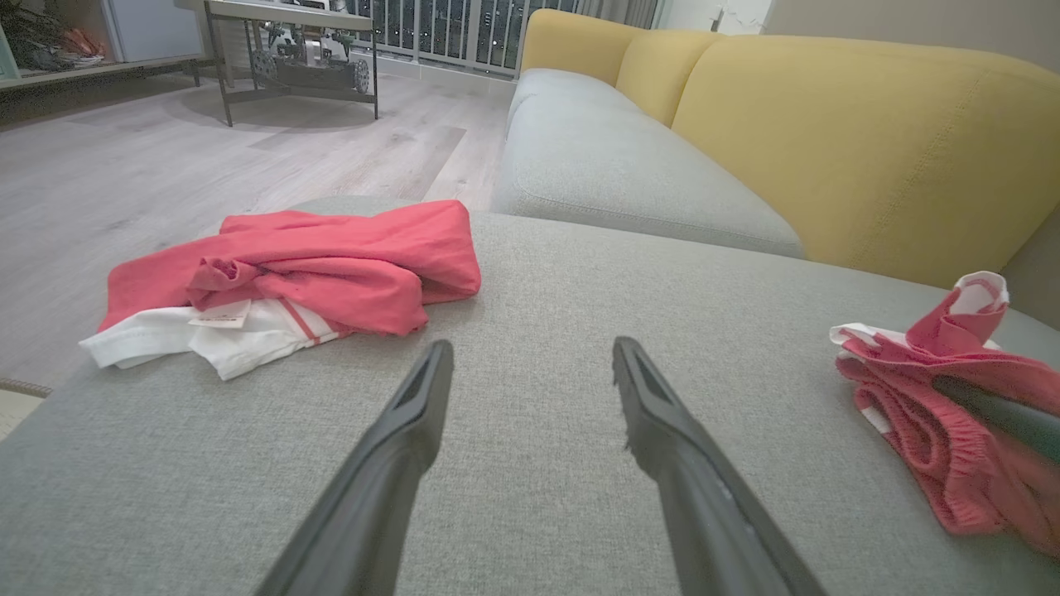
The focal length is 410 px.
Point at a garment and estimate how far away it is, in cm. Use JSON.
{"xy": [358, 267], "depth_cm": 24.6}
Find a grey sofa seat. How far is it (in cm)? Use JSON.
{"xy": [167, 464], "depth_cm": 18.6}
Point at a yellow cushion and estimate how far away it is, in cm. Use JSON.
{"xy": [664, 50], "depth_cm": 163.5}
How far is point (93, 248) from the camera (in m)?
0.866
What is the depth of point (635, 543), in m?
0.188
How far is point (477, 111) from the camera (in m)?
2.535
